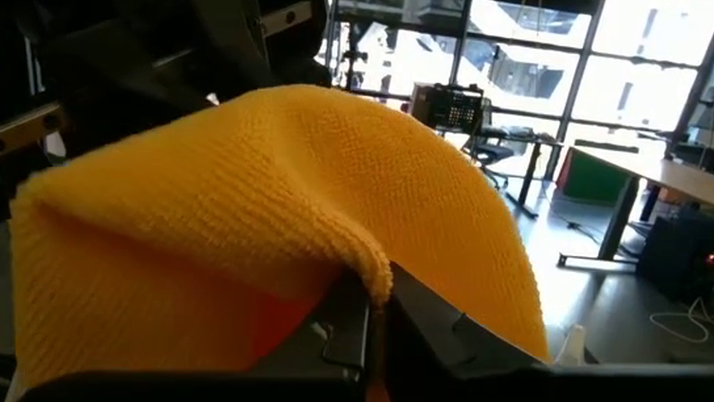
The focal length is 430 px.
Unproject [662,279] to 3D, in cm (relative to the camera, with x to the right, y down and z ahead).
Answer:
(226.1, 58.1, 322.1)

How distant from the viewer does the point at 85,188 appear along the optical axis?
9.4cm

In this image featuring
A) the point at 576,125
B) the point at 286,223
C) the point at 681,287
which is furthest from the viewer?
the point at 576,125

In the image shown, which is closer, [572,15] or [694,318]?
[694,318]

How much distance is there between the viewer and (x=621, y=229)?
3468 millimetres

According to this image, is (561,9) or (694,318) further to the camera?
(561,9)

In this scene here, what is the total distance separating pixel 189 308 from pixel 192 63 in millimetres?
102

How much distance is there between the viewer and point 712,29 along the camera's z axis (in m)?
4.494

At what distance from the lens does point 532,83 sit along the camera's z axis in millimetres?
4740

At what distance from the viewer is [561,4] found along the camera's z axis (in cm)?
459.1

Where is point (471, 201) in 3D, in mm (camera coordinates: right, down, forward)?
(33, 0, 124)

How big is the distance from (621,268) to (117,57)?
13.456ft

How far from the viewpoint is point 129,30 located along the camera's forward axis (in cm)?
15.7

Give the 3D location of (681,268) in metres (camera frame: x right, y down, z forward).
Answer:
(2.285, 0.478, 3.063)

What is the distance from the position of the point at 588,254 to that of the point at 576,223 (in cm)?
76.0

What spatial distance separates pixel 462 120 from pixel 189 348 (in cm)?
428.7

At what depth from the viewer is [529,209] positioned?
4.618 meters

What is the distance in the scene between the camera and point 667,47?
4614 millimetres

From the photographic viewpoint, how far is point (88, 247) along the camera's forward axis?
0.097 m

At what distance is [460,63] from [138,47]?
15.798 ft

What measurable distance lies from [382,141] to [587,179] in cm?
528.3

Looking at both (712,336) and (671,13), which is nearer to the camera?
(712,336)

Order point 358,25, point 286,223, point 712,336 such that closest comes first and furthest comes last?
point 286,223, point 712,336, point 358,25
